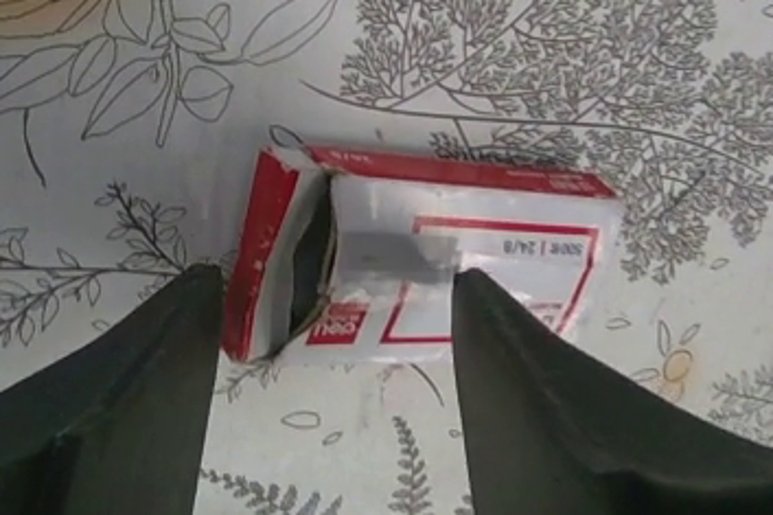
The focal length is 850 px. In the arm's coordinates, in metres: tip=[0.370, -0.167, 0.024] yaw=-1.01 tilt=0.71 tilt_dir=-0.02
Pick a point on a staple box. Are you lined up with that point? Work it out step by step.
Staple box: pixel (425, 259)
Spot straight below the gripper: (331, 284)
Offset right in the image ≈ 0.018 m
Offset up in the image ≈ 0.003 m
Image right, in the arm's axes = (cos(yaw), sin(yaw)) = (cos(-1.01), sin(-1.01)) = (0.532, -0.847)
Image up, in the arm's axes = (-sin(yaw), cos(yaw)) = (0.847, 0.532)
Move = offset right × image right + offset up × image up = 0.018 × (0.532, -0.847) + 0.003 × (0.847, 0.532) = (0.012, -0.014) m
New position = tip + move = (0.370, -0.167) + (0.012, -0.014) = (0.382, -0.181) m
Length of the move = √(0.012² + (-0.014)²) = 0.018 m
Lined up (within 0.02 m)? 0.018 < 0.02, so yes
